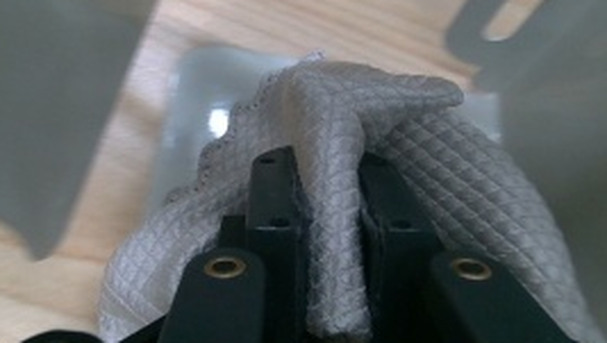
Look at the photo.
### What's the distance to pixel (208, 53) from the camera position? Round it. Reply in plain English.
In camera coordinates, pixel (208, 53) has a depth of 13 cm.

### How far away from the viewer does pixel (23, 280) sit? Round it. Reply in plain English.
Seen from the camera, pixel (23, 280) lies at a depth of 11 cm.

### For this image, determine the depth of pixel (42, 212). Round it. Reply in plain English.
The depth of pixel (42, 212) is 11 cm.

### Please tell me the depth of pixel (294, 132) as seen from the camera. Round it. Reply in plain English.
The depth of pixel (294, 132) is 11 cm.

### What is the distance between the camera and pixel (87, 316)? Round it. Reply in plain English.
In this image, the depth of pixel (87, 316) is roughly 10 cm.

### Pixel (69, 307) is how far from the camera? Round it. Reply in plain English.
From the viewpoint of this photo, pixel (69, 307) is 10 cm away.

